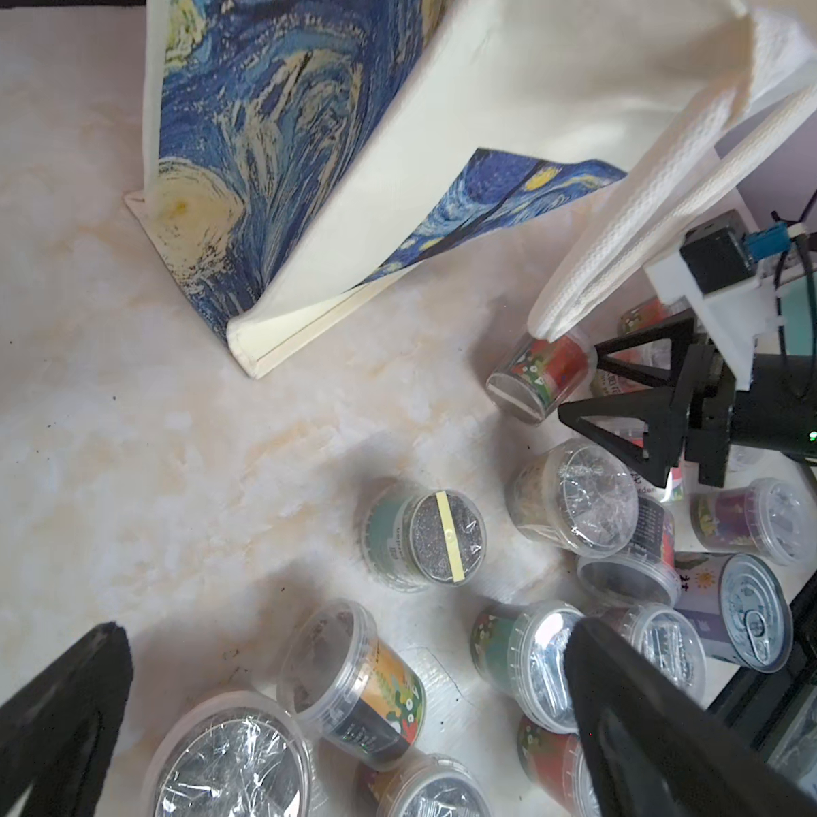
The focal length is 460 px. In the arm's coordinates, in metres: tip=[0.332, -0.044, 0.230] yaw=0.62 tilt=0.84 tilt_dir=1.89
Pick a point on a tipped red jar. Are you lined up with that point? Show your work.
Tipped red jar: pixel (542, 368)
Going straight down, the gripper lands at: (235, 588)
Offset right in the image: about 0.222 m
Offset up in the image: about 0.147 m
Image right, in the arm's axes = (cos(yaw), sin(yaw)) = (cos(0.62), sin(0.62)) = (0.814, 0.581)
Image up, in the arm's axes = (-sin(yaw), cos(yaw)) = (-0.581, 0.814)
Move = offset right * image right + offset up * image up = 0.222 * (0.814, 0.581) + 0.147 * (-0.581, 0.814) = (0.095, 0.249) m
Goal = tip + move = (0.332, -0.044) + (0.095, 0.249) = (0.427, 0.205) m
Length of the move = sqrt(0.095^2 + 0.249^2) = 0.267 m
Lined up (within 0.02 m)? 0.267 >= 0.02, so no
